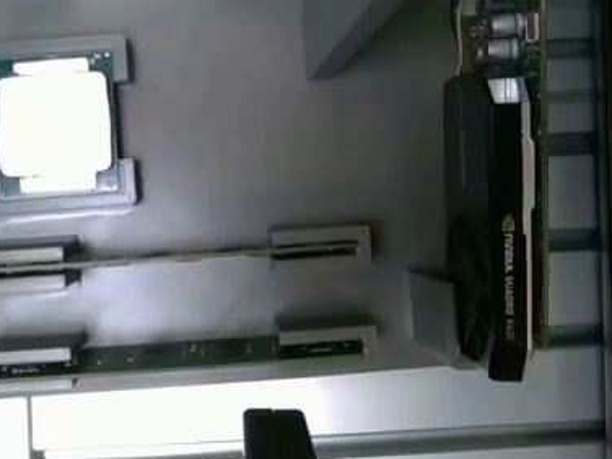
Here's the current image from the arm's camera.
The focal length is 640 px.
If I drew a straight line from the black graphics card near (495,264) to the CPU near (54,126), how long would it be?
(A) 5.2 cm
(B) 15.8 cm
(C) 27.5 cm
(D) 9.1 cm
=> B
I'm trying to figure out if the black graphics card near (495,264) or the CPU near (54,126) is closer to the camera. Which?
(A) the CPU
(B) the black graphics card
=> B
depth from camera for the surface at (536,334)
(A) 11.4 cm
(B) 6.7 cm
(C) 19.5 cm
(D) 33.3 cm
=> C
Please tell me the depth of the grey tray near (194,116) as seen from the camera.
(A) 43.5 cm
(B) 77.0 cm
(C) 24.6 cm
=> C
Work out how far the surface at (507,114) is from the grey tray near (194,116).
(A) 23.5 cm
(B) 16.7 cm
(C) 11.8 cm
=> C
